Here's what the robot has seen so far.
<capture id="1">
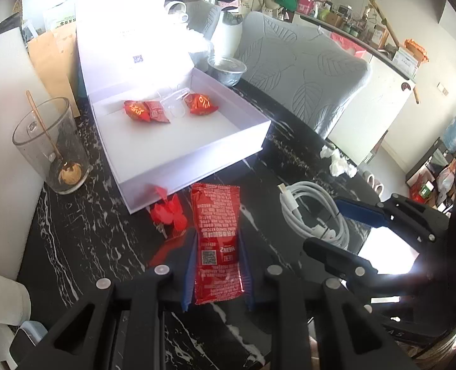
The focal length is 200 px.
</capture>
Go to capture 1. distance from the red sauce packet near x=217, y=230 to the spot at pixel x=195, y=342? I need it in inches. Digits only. 5.3
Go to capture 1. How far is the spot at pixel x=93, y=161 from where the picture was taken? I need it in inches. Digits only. 9.4
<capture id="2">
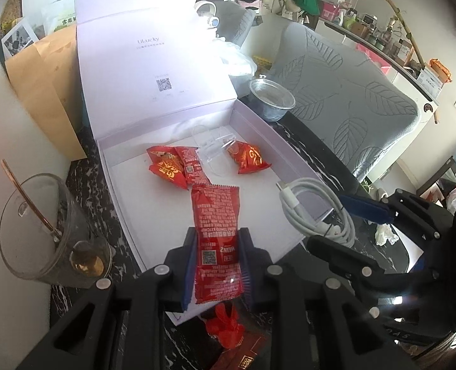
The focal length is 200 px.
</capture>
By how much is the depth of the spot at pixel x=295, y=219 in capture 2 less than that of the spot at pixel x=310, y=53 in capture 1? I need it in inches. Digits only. 12.0
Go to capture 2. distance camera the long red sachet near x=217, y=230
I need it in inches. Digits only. 4.4
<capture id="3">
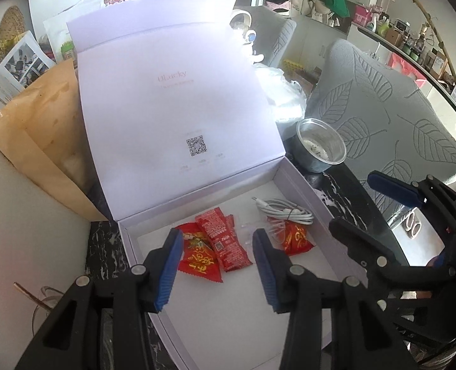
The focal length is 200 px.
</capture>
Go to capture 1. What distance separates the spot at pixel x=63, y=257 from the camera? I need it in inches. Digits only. 6.1
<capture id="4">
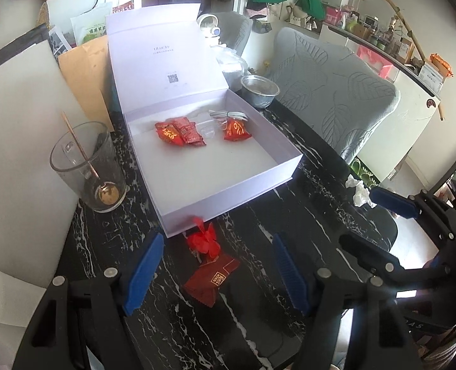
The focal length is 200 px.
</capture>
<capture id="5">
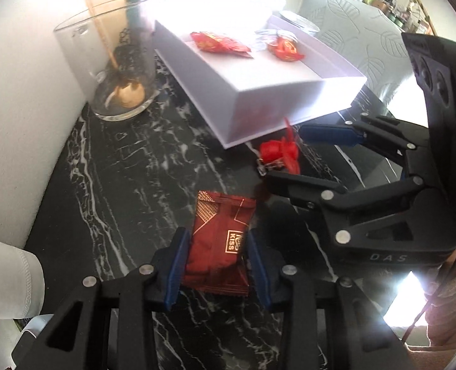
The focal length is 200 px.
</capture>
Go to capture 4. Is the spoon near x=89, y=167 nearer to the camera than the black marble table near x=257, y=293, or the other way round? spoon
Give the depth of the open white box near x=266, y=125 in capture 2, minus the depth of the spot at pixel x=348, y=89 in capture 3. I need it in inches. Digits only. -3.7
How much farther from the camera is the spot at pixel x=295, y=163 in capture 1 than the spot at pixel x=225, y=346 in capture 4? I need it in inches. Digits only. 5.6
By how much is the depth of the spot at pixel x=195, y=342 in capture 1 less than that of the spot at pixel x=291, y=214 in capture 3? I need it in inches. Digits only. 2.9
